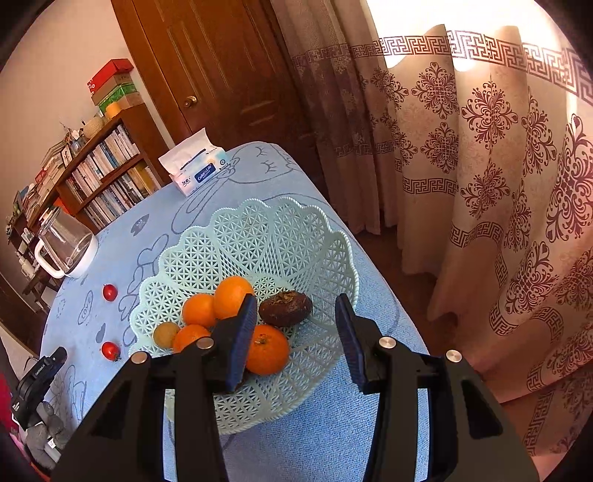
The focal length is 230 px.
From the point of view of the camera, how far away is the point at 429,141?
47.5cm

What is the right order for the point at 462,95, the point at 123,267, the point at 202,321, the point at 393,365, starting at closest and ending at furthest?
the point at 393,365 → the point at 202,321 → the point at 462,95 → the point at 123,267

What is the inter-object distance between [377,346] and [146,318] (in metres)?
0.215

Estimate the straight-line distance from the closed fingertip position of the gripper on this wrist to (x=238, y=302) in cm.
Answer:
7.0

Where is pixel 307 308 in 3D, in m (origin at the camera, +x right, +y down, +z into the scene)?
(0.010, 0.049, 0.166)

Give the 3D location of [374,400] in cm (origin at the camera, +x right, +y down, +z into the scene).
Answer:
(5.4, 10.6, 11.9)

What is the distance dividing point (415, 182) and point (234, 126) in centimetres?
98.3

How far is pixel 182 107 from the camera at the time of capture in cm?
98.4

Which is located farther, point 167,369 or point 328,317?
point 328,317

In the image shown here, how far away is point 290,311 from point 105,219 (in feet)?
5.401

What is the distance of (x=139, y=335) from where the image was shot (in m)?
0.168

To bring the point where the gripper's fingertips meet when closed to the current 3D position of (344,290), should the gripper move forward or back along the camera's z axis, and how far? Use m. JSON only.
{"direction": "forward", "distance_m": 0.023}

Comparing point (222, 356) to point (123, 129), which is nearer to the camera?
point (222, 356)

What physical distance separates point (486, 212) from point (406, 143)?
0.274m

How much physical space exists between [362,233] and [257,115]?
843 millimetres

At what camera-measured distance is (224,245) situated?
250mm

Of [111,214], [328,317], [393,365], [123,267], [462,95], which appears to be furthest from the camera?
[111,214]

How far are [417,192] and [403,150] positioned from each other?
137mm

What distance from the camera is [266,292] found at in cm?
21.6

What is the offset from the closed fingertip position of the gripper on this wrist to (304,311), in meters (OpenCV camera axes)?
(0.007, 0.014, 0.034)

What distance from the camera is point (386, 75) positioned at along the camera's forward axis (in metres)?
0.481

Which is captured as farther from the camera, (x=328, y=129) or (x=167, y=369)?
(x=328, y=129)

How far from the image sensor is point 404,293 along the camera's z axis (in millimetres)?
827

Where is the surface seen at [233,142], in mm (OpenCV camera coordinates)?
(-342, -568, 1171)

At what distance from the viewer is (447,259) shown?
485 millimetres

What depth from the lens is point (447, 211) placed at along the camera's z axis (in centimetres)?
58.8

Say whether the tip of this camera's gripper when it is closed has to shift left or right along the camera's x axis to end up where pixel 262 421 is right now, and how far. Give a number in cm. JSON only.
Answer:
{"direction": "left", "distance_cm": 1.9}
